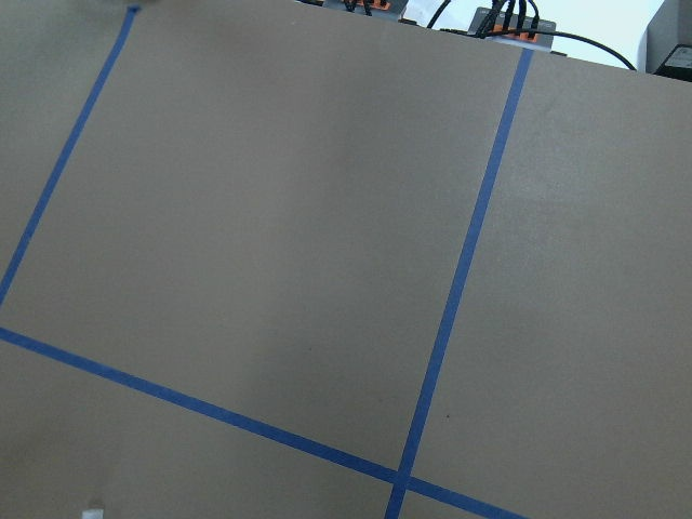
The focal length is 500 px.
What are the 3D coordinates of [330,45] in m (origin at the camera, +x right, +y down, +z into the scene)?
(-0.016, -0.209, 0.493)

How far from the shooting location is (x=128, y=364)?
1.422ft

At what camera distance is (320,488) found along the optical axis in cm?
39.3

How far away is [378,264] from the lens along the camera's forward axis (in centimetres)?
43.4

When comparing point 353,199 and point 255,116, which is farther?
point 255,116

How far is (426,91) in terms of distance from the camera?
47.1 centimetres

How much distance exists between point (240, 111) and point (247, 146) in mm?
38

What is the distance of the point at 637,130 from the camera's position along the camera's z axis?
441 millimetres

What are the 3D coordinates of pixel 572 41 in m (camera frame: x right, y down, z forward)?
(0.248, -0.237, 0.547)

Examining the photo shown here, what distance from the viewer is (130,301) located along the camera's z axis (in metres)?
0.448

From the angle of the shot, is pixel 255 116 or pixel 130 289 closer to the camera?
pixel 130 289

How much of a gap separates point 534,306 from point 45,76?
534mm

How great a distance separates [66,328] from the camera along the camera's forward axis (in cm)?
44.7

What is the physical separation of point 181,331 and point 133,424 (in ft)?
0.280

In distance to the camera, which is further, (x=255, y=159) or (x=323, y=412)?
(x=255, y=159)

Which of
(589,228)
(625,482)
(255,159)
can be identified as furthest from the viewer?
(255,159)

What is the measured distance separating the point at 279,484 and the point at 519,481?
0.186 metres

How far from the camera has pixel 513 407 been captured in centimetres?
39.4

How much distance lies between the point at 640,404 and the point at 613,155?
21.1 cm

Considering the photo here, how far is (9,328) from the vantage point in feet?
1.485

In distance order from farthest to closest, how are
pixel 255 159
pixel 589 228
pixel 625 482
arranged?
pixel 255 159 > pixel 589 228 > pixel 625 482

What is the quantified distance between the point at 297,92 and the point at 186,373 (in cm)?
28.1

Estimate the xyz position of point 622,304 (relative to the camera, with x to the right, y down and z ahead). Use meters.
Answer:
(0.225, 0.038, 0.406)
